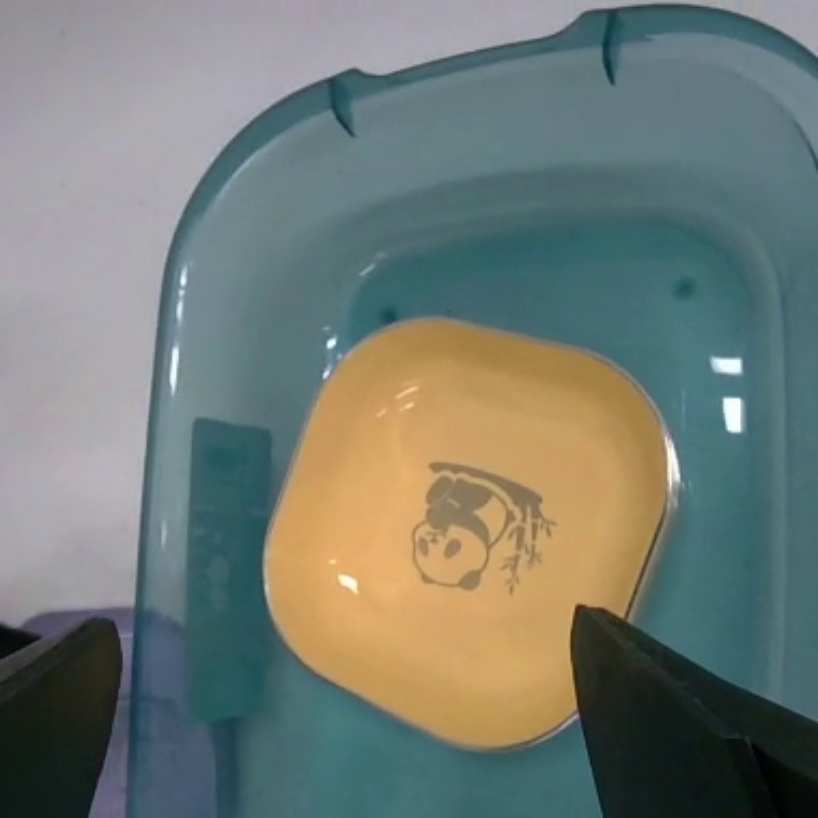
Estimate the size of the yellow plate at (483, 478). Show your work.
Physical size ≈ 14.6 cm
Edge pixels: (392, 712), (537, 341)
Size in pixels = sqrt((537 - 392)^2 + (712 - 341)^2) = 398 px
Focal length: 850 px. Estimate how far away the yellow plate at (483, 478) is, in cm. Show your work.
Depth = focal length * physical size / size in pixels = 850 * 14.6 / 398 = 31.2 cm
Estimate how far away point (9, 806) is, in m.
0.104
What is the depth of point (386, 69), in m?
0.395
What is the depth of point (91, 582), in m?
0.448
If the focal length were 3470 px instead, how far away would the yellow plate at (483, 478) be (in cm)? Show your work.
Depth = focal length * physical size / size in pixels = 3470 * 14.6 / 398 = 127.3 cm
